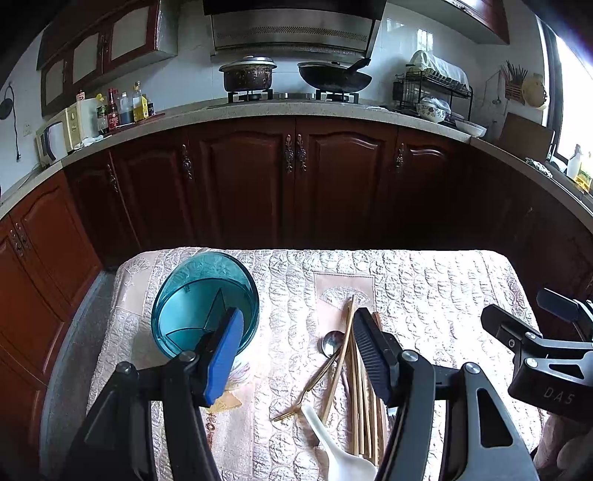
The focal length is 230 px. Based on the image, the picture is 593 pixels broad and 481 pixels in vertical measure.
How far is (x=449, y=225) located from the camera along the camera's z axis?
1.01 meters

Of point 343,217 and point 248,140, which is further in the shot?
point 343,217

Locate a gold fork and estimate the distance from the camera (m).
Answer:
(288, 414), 0.229 m

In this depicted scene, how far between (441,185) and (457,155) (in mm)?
171

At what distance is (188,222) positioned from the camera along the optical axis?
0.93 meters

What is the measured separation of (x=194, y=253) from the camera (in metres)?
0.38

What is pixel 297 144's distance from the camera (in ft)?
2.48

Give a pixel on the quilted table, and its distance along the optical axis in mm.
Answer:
(426, 292), 358 mm

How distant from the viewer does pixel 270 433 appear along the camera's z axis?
0.21m

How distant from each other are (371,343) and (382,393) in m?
0.02

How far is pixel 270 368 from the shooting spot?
281 millimetres

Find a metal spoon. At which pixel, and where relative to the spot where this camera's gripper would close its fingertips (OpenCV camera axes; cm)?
(330, 344), offset (4.9, 9.4, 17.5)

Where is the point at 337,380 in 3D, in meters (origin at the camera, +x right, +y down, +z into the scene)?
(0.053, 0.166, 0.264)

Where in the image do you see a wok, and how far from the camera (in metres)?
(333, 78), 0.717 metres

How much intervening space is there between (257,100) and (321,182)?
48.5 cm

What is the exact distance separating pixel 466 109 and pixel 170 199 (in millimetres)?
1744

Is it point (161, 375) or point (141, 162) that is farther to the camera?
point (141, 162)

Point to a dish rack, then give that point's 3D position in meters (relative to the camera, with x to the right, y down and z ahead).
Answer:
(431, 85), at (0.786, -0.981, 0.866)

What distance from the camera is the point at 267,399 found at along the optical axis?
9.65 inches

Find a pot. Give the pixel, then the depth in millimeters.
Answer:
(248, 74), 686 millimeters

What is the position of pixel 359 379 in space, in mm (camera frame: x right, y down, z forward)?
(84, 166, 262)

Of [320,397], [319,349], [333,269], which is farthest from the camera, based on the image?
[333,269]

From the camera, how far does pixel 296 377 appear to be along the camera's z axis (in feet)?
0.88
